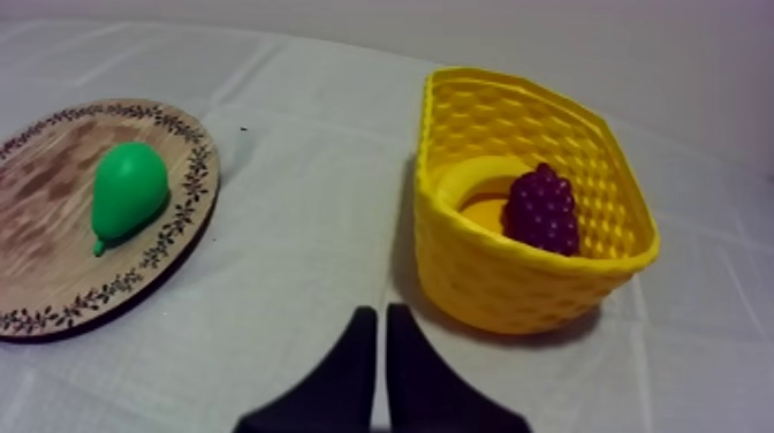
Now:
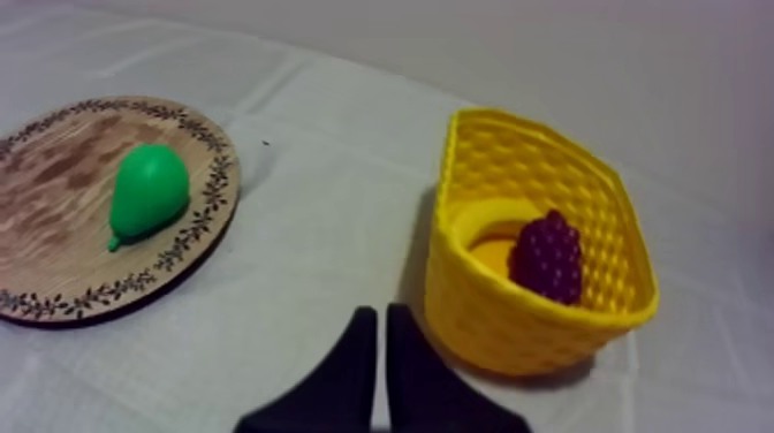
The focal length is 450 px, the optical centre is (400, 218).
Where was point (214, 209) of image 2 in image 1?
[196, 199]
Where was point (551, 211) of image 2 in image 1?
[539, 164]
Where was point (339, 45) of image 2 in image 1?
[309, 25]
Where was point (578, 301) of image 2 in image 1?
[577, 251]
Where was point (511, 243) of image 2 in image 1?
[503, 201]
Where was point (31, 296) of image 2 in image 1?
[22, 312]
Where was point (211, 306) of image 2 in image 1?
[201, 298]
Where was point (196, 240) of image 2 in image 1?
[179, 233]
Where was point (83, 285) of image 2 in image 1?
[71, 293]
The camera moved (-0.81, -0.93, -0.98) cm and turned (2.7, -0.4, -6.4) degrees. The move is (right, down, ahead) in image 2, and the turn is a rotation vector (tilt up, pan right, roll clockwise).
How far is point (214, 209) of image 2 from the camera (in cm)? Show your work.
In image 1: (196, 199)
Lens distortion: too large to triangulate
Depth ≈ 35.3 cm
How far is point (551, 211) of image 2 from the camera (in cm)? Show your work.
In image 1: (539, 164)
Lens distortion: small
Corrected for the turn = (539, 164) rotated by (-2.7, 0.4, 6.4) degrees = (546, 201)
Shift in y = 201 - 211 = -10 px
Pixels from centre = 201 - 218 = -17 px
Depth = (focal length · move down - pixels from centre · move ahead) / shift = (450 · (-0.93) - (-17) · (-0.98)) / (-10) = (-418.5 - 16.66) / (-10) = -435.16 / (-10) = 43.5 cm
